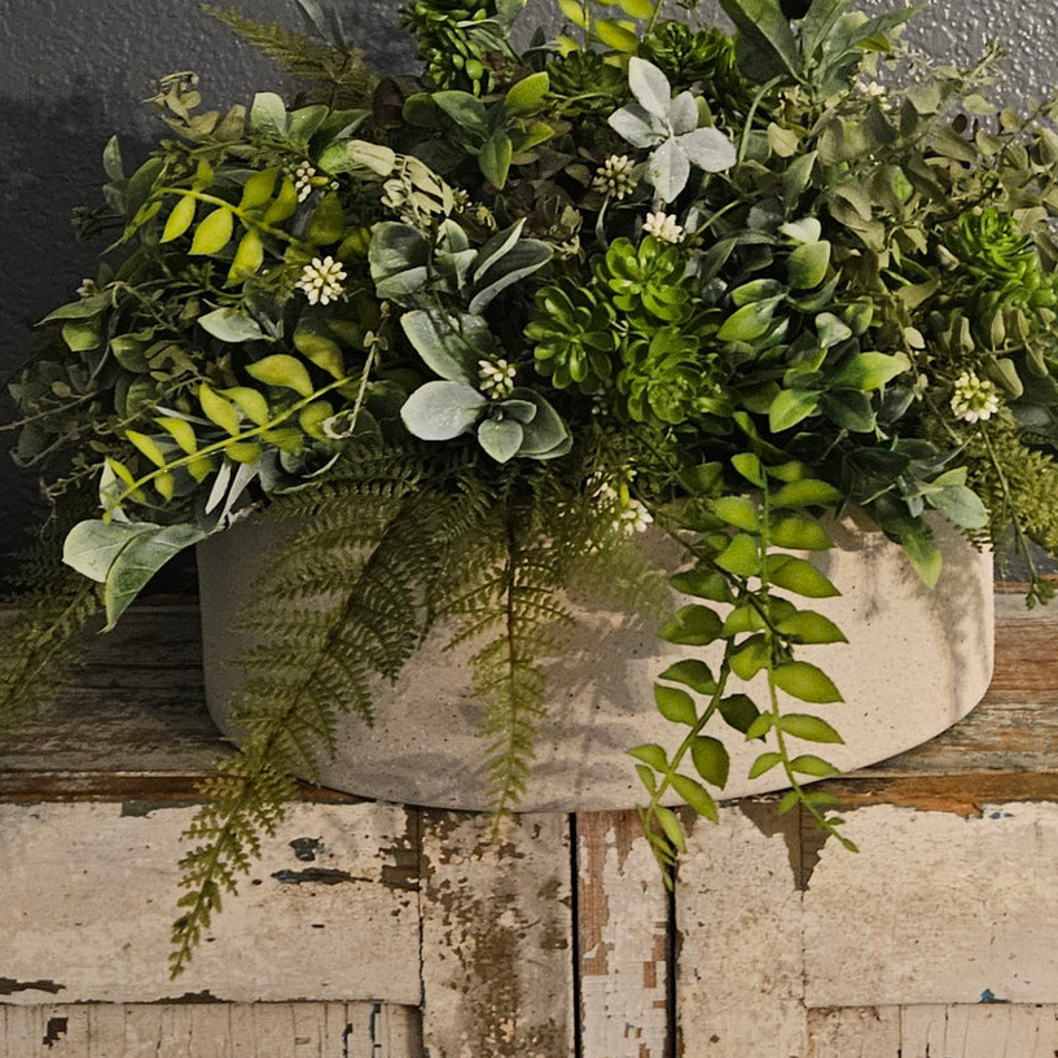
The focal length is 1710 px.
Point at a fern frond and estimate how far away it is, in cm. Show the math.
Location: (311, 670)
Endpoints: (168, 966), (404, 460)
Size in pixels = √((404 - 168)² + (966 - 460)²) = 558 px
Physical size ≈ 21.6 cm
Distance from the camera = focal length · physical size / size in pixels = 1710 · 21.6 / 558 = 66.2 cm
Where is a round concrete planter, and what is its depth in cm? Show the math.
Location: (620, 666)
Endpoints: (211, 706), (992, 655)
Size in pixels = √((992 - 211)² + (706 - 655)²) = 783 px
Physical size ≈ 33.0 cm
Distance from the camera = focal length · physical size / size in pixels = 1710 · 33.0 / 783 = 72.1 cm
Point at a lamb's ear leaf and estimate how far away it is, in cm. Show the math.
Location: (124, 556)
Endpoints: (74, 569), (211, 531)
Size in pixels = √((211 - 74)² + (569 - 531)²) = 142 px
Physical size ≈ 5.7 cm
Distance from the camera = focal length · physical size / size in pixels = 1710 · 5.7 / 142 = 68.6 cm
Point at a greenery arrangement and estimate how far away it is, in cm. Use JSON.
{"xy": [595, 361], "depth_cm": 66.7}
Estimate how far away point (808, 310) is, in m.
0.686
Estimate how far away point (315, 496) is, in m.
0.686
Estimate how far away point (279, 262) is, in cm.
72.5
